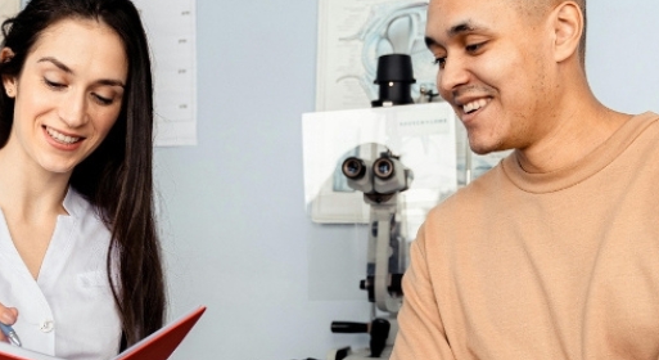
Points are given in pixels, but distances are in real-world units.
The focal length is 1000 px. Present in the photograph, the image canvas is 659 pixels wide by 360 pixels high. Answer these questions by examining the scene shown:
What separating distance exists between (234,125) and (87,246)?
1104mm

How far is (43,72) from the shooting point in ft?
5.30

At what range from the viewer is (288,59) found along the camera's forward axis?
8.90 feet

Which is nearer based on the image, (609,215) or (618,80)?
(609,215)

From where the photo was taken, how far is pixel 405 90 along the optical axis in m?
2.36

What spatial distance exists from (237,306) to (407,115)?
2.42ft

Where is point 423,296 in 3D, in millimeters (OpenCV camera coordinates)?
(148, 184, 1577)

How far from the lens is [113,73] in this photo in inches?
65.1

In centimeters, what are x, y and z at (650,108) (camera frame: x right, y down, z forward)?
(77, -17, 241)

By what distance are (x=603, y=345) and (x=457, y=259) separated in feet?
0.88

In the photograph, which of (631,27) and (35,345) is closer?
(35,345)

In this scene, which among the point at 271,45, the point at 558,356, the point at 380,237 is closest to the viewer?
the point at 558,356

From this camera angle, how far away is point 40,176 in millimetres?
1667

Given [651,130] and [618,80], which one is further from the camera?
[618,80]

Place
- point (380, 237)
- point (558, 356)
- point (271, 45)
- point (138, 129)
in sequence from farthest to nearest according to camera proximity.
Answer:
point (271, 45), point (380, 237), point (138, 129), point (558, 356)

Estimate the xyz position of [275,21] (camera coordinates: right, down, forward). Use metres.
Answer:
(-0.15, -0.43, 2.73)

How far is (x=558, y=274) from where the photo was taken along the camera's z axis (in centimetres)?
146

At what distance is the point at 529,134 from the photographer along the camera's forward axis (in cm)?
154

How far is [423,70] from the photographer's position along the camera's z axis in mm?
2587

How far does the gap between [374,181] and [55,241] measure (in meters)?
0.80

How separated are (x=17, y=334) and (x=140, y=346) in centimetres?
36

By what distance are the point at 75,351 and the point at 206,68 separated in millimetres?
1335

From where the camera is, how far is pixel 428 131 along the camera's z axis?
2.43m
